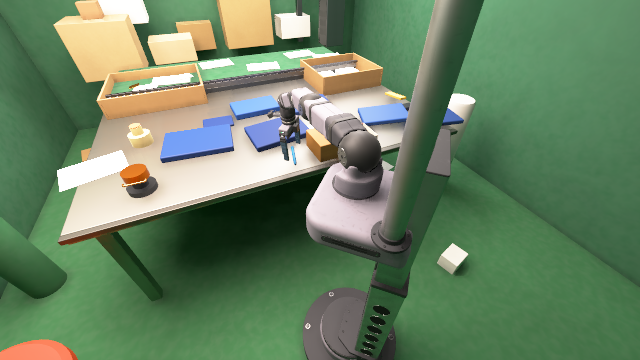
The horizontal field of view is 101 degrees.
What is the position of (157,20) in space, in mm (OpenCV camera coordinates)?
(-1669, -1638, 2713)

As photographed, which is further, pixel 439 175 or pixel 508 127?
pixel 508 127

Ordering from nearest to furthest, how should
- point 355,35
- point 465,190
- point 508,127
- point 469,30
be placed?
point 469,30 < point 508,127 < point 465,190 < point 355,35

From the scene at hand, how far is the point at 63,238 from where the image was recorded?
3.248ft

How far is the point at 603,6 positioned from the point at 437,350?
2.048 m

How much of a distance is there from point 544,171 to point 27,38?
4500 millimetres

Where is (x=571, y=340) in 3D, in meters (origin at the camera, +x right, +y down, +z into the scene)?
(1.322, 0.843, 1.388)

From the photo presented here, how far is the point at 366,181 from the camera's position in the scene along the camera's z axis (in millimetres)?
648

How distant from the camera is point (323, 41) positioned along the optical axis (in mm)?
3046

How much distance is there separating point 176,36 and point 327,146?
2.252m

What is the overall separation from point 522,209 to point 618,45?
1174 mm

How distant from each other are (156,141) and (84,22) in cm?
132.9

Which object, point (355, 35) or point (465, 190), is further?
point (355, 35)

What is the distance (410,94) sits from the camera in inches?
116.09

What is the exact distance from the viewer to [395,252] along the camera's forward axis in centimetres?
55.9

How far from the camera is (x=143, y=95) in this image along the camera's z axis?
1.691 meters

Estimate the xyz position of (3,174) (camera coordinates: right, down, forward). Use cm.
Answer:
(-217.0, -3.8, 181.0)

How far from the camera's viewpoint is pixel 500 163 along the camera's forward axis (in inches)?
86.94

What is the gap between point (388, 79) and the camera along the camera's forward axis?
322.1 cm

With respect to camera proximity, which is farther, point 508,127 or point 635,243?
point 508,127

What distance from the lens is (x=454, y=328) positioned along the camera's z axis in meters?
1.429

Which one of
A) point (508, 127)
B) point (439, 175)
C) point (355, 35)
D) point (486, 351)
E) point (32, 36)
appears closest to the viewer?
point (439, 175)

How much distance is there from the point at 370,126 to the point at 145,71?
178.0 cm
